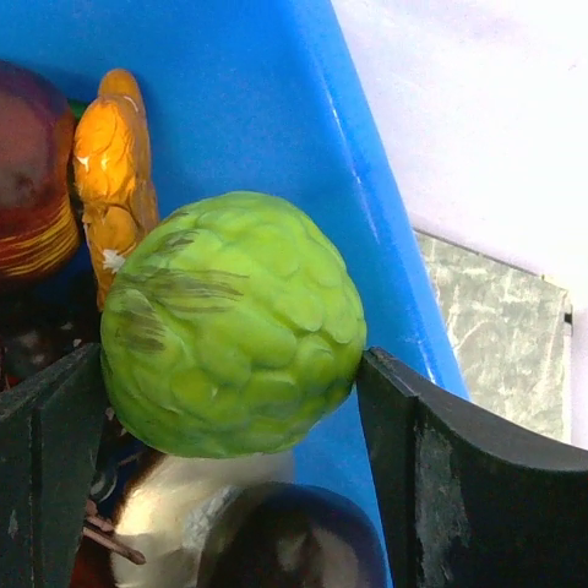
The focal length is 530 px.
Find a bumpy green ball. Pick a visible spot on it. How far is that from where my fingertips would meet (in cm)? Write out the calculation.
Where the fingertips would meet: pixel (232, 358), depth ≈ 14.9 cm
Bumpy green ball: pixel (234, 330), depth ≈ 11.3 cm
Forward = object depth - fingertip depth = 11.3 - 14.9 = -3.6 cm
Right of the fingertips ≈ 0.2 cm
Down from the fingertips ≈ -1.0 cm
Distance = √(forward² + right² + down²) = √((-3.6)² + 0.2² + (-1.0)²) = 3.7 cm
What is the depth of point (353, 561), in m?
0.163
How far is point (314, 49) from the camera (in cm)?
15.0
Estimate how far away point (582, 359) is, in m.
0.440
